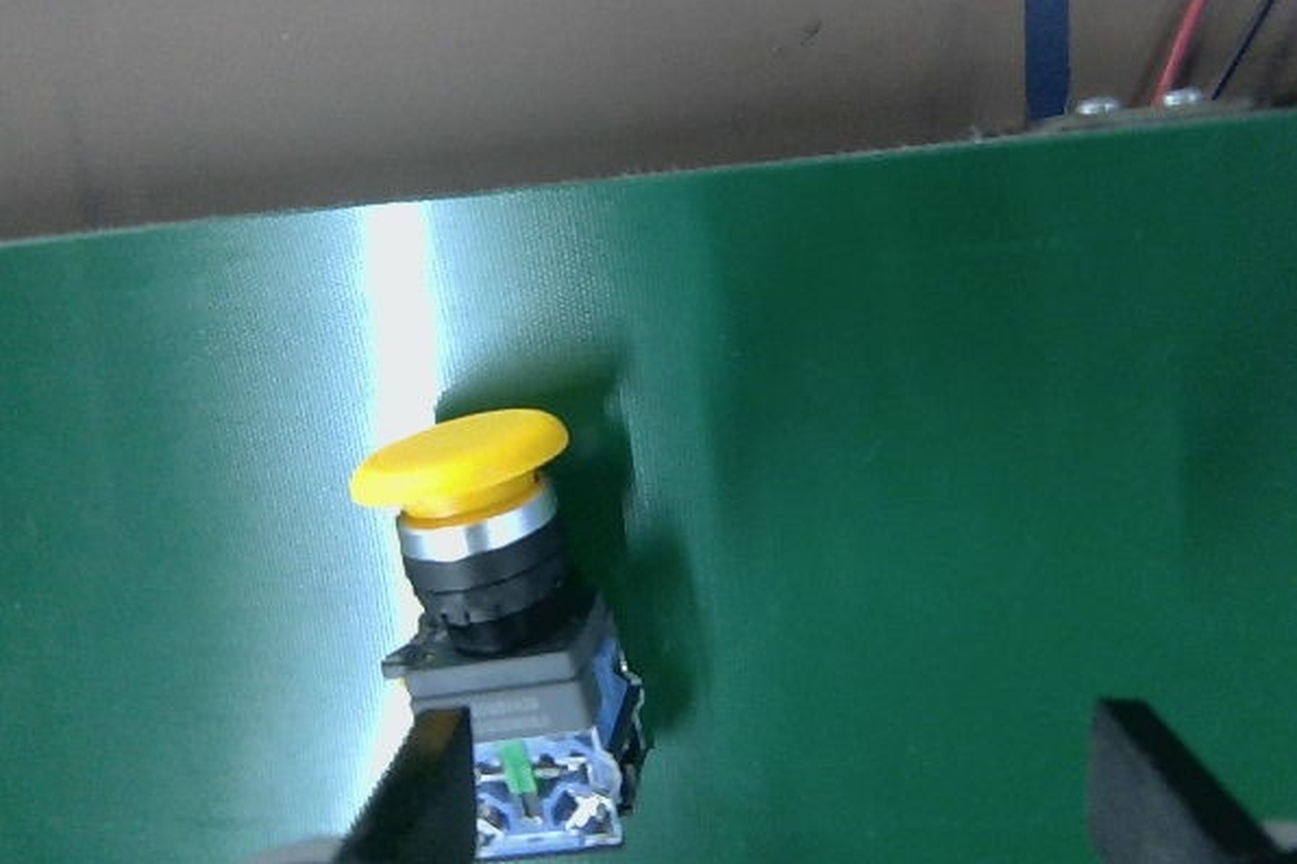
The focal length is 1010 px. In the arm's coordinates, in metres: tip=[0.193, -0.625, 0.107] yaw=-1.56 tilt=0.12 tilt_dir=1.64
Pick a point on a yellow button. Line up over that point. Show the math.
Yellow button: at (466, 468)
Going straight down, the gripper lands at: (786, 618)
Offset right in the image ~ -0.053 m
Offset up in the image ~ 0.038 m
Image right, in the arm's axes = (cos(yaw), sin(yaw)) = (cos(-1.56), sin(-1.56)) = (0.011, -1.000)
Image up, in the arm's axes = (-sin(yaw), cos(yaw)) = (1.000, 0.011)
Move = offset right * image right + offset up * image up = -0.053 * (0.011, -1.000) + 0.038 * (1.000, 0.011) = (0.037, 0.053) m
New position = tip + move = (0.193, -0.625) + (0.037, 0.053) = (0.230, -0.572) m
Length of the move = sqrt(0.037**2 + 0.053**2) = 0.065 m
Lined up before moving (within 0.02 m)? 0.065 >= 0.02, so no
